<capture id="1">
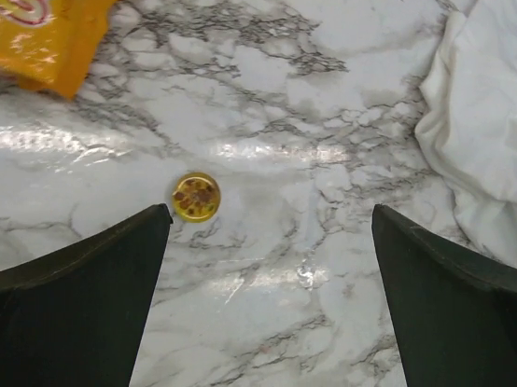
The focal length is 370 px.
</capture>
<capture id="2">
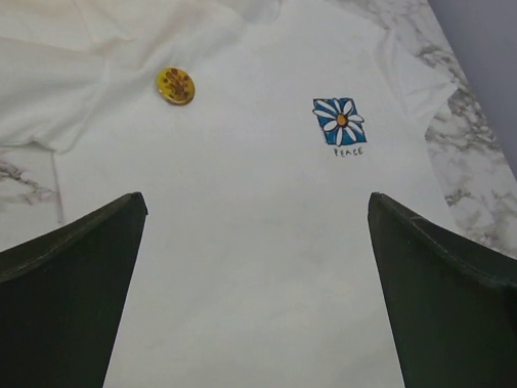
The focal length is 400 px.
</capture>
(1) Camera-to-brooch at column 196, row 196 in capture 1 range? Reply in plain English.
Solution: The z-distance from the camera to the brooch at column 196, row 196 in capture 1 is 317 mm.
